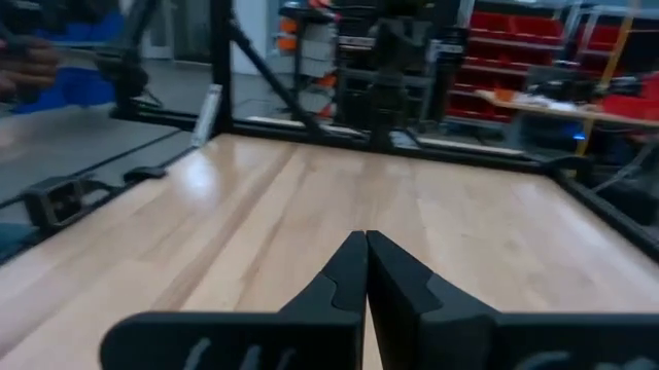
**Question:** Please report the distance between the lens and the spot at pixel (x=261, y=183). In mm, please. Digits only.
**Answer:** 534

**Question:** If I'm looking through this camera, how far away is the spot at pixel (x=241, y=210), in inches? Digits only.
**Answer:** 17.7

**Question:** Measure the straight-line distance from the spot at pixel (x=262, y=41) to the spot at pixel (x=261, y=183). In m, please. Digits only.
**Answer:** 4.783

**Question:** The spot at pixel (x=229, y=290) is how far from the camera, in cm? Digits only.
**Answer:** 31.3

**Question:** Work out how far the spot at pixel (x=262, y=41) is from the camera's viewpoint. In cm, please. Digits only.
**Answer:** 475.2

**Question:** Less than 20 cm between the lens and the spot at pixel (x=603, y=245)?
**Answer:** no

